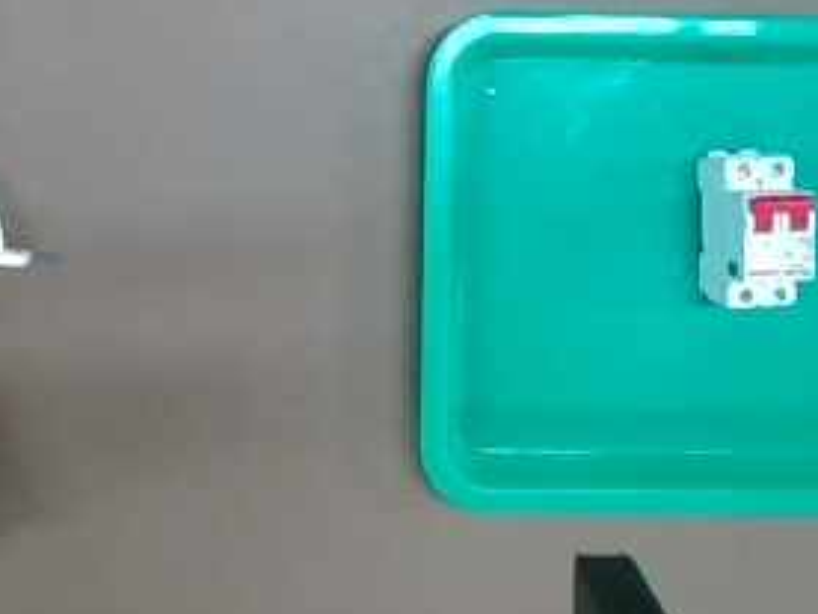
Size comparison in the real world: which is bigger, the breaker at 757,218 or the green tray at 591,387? green tray
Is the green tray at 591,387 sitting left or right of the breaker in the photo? left
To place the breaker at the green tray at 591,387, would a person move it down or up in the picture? down
